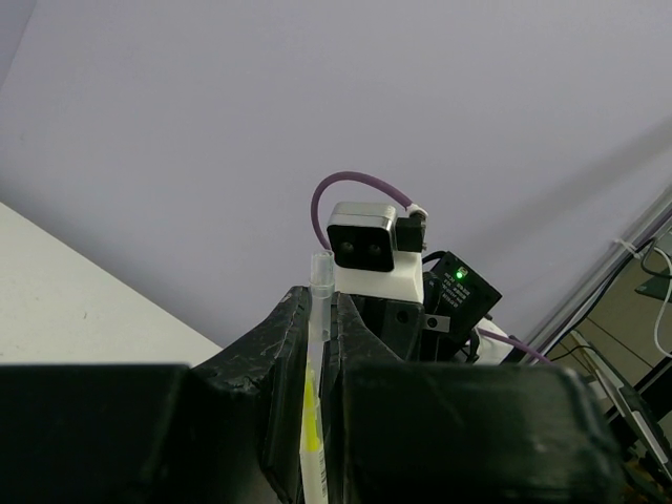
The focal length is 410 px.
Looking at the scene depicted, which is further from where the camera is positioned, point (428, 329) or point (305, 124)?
point (305, 124)

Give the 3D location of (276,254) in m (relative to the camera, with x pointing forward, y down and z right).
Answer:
(0.738, -0.002, -0.106)

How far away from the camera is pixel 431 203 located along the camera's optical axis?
691mm

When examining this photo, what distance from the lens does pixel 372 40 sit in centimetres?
63.9

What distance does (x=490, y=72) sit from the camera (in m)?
0.634

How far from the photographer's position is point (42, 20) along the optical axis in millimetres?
666

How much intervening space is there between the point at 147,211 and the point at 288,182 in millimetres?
261

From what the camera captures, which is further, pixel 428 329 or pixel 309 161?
pixel 309 161

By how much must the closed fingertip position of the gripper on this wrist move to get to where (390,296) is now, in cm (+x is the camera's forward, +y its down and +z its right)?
(11.8, 1.0, 4.1)

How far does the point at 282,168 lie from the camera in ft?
2.297

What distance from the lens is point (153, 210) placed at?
73.2 cm

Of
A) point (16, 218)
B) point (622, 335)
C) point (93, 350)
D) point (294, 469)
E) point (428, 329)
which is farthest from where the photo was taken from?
point (622, 335)

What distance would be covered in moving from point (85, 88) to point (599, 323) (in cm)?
375.4

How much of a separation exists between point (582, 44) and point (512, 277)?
14.72 inches

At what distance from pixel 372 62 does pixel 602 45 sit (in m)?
0.344

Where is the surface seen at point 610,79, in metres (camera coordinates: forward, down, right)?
(0.621, -0.269, 0.418)

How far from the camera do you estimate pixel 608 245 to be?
683 mm

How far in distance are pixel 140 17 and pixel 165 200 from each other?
0.294m

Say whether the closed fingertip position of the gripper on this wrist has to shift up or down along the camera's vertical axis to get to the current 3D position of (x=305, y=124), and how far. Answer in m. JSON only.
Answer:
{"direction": "up", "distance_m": 0.233}

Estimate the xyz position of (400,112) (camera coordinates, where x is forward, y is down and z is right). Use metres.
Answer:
(0.661, -0.230, 0.104)

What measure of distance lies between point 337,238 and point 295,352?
0.172 metres

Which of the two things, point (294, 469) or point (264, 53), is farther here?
point (264, 53)

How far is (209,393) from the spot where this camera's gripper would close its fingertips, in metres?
0.111

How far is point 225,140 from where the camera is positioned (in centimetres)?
69.5

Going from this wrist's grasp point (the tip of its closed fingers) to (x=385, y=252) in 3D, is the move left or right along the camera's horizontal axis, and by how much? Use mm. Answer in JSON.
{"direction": "right", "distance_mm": 37}

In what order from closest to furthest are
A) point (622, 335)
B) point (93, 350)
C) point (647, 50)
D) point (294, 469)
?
point (294, 469) → point (93, 350) → point (647, 50) → point (622, 335)

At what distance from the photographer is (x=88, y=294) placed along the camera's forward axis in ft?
2.113
